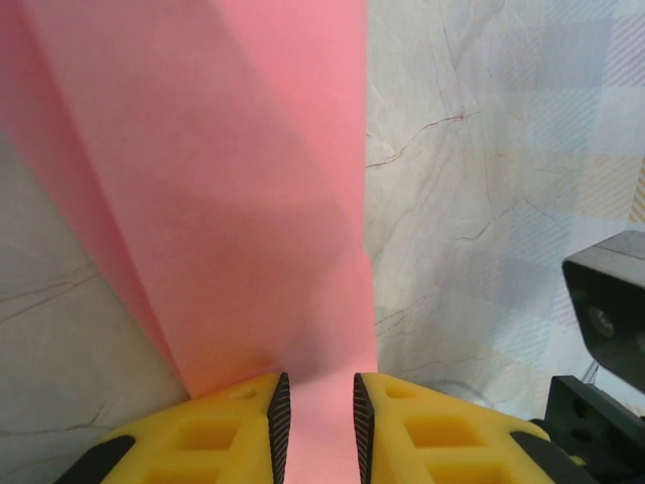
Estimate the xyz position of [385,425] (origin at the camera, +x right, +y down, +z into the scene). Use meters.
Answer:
(0.012, 0.030, 0.066)

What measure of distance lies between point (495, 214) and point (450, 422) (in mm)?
123

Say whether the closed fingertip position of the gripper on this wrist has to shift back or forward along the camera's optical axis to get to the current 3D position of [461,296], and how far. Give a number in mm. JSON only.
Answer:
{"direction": "forward", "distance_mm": 71}

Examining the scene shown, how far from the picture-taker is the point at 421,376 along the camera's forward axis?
15.2 cm

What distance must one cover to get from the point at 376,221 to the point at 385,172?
0.01 meters

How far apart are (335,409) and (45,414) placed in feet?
0.23

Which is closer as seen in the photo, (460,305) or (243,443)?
(243,443)

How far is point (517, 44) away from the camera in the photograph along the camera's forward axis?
151 mm

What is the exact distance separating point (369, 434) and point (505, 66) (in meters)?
0.14

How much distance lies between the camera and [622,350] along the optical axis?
0.12 m

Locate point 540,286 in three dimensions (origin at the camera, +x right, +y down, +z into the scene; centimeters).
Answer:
(14.4, 2.8, 25.3)

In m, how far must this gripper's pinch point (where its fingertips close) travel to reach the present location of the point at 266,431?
0.03

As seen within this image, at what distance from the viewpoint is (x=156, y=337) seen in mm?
70

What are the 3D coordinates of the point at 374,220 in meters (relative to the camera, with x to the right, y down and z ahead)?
(0.016, -0.006, 0.109)

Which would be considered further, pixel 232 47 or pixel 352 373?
pixel 352 373

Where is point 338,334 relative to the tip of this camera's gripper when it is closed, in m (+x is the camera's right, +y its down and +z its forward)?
(0.005, -0.011, 0.012)

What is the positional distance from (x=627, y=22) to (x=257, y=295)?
333mm

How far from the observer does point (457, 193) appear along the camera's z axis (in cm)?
14.1

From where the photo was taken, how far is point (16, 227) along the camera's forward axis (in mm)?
52

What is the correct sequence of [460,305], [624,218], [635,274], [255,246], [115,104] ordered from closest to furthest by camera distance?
[115,104] → [255,246] → [635,274] → [460,305] → [624,218]

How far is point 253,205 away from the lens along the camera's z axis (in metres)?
0.08

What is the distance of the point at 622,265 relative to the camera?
4.31 inches

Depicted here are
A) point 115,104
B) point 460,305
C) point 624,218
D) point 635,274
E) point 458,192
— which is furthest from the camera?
point 624,218

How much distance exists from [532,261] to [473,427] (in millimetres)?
190

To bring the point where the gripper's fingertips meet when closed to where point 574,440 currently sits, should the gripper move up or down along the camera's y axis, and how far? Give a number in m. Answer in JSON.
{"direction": "down", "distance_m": 0.031}

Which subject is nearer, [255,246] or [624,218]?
[255,246]

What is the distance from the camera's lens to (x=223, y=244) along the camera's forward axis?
0.246 feet
